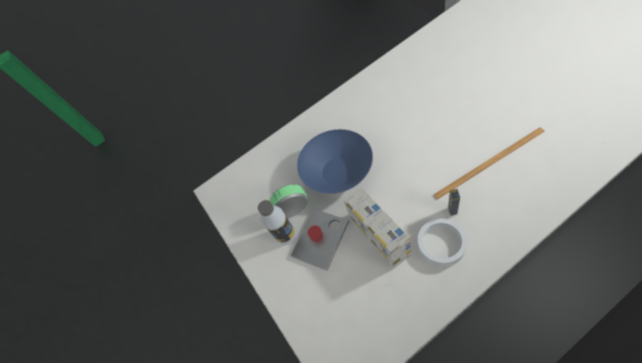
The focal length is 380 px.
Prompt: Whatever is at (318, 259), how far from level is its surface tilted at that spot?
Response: 0 deg

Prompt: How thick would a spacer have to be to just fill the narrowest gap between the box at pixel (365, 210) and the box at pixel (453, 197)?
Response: 12.1 centimeters

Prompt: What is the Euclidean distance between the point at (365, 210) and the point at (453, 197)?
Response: 17.3 centimeters

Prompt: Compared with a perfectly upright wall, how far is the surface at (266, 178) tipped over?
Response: 90 deg

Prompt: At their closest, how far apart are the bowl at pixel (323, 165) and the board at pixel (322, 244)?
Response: 4.5 centimeters

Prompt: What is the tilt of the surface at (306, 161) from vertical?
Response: 44 deg

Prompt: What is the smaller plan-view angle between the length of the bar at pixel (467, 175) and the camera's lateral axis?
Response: 29 deg

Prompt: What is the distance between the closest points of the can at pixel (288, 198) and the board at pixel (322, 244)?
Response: 1.8 centimeters

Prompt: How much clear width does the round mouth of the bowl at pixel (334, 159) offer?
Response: 17.7 centimeters

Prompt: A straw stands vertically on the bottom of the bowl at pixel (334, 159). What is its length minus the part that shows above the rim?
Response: 4.8 centimeters

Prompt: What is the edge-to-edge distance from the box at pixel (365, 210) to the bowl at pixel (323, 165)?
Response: 3.5 centimeters

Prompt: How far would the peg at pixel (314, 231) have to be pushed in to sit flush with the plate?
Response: 1.9 centimeters

